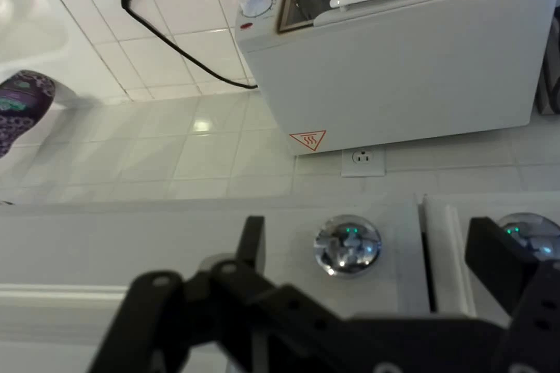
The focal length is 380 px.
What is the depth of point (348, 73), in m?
0.490
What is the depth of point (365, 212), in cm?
20.2
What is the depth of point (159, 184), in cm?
69.1
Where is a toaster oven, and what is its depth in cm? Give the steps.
Location: (400, 77)
Edge pixels: (253, 77), (538, 77)
Apparent span = 538 - 253 = 285 px
Physical span ≈ 36.1 cm
Distance = focal length * physical span / apparent span = 380 * 36.1 / 285 = 48.1 cm
